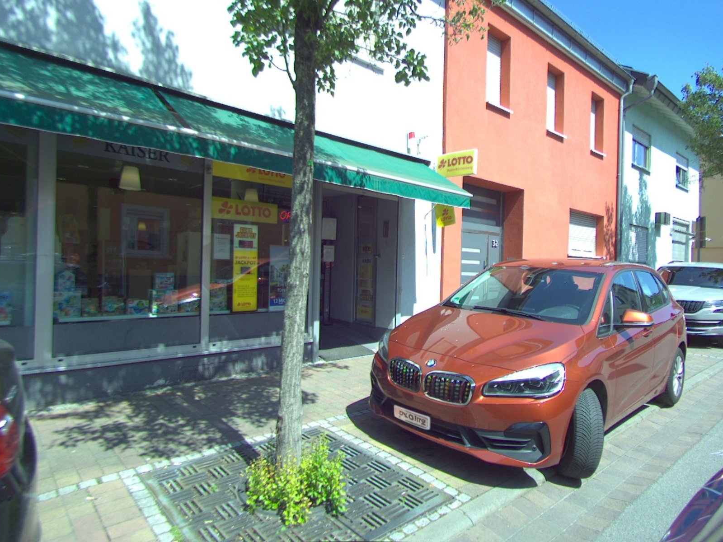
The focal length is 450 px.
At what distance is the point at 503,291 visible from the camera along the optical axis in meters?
5.43

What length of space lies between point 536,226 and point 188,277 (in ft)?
26.1

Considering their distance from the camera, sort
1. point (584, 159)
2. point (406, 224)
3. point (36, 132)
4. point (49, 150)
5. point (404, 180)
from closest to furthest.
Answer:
point (36, 132) → point (49, 150) → point (404, 180) → point (406, 224) → point (584, 159)

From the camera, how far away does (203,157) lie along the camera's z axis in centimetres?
398

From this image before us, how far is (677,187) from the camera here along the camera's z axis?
17.7m

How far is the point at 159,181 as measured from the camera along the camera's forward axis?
29.4 ft

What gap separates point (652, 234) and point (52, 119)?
58.7 feet

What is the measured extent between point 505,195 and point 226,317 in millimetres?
7390

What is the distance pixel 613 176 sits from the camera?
13.5 meters

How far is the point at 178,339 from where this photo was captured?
5175 millimetres

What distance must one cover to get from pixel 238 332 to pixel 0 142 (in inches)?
119

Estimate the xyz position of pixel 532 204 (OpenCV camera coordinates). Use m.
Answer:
(3.92, -1.48, 10.36)

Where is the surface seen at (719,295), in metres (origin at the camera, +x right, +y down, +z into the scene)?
(6.91, 0.45, 8.76)

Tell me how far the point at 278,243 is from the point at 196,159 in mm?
3093

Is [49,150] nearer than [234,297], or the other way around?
[49,150]

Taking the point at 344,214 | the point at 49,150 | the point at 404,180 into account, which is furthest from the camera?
the point at 344,214

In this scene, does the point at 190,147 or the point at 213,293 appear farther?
the point at 213,293

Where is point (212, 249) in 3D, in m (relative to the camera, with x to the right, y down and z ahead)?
(-2.39, -0.34, 7.17)

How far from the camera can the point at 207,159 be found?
403 centimetres

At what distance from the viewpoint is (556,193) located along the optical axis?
1115 centimetres

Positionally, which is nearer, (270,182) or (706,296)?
(270,182)

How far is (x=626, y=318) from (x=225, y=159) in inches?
149

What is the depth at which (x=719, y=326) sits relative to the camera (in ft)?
28.4
